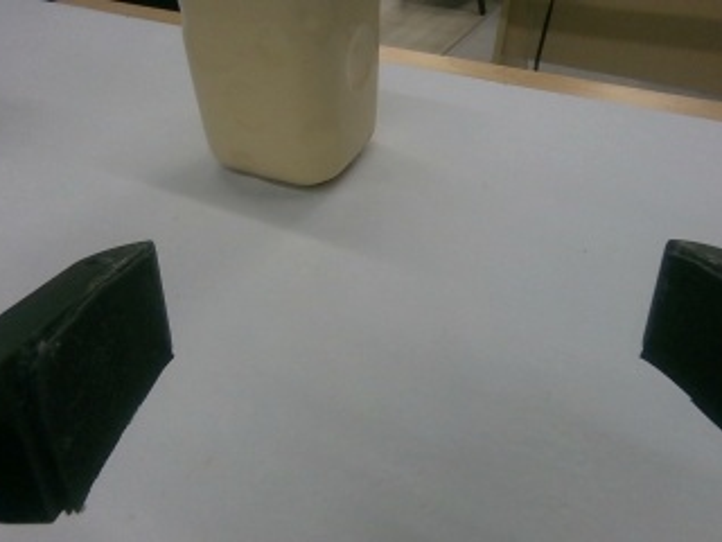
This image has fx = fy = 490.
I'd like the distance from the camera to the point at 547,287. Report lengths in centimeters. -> about 21.9 cm
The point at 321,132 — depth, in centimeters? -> about 25.1 cm
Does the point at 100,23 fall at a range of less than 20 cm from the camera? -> no
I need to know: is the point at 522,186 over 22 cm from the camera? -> yes
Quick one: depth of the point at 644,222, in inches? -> about 10.1 in
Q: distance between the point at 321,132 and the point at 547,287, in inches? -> about 5.3 in
